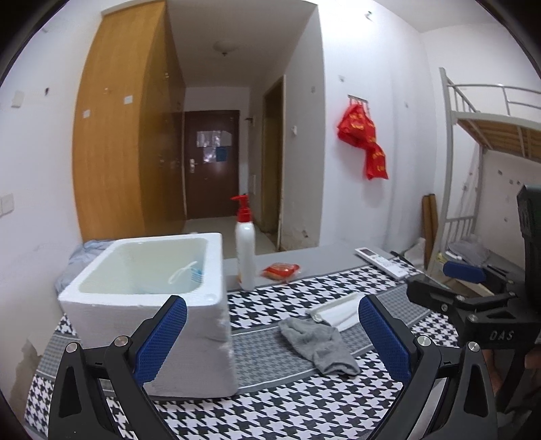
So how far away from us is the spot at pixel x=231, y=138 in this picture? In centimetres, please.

The spot at pixel x=231, y=138 sits about 351.0 centimetres away.

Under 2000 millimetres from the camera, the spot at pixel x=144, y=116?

yes

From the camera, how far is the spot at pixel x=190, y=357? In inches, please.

It's roughly 6.4 inches from the lens.

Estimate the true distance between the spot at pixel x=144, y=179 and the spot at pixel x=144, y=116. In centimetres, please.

Looks like 46.4 centimetres.

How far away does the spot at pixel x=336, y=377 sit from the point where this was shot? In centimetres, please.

Depth: 23.0 centimetres.

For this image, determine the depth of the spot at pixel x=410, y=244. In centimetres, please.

I'd estimate 197.4 centimetres.

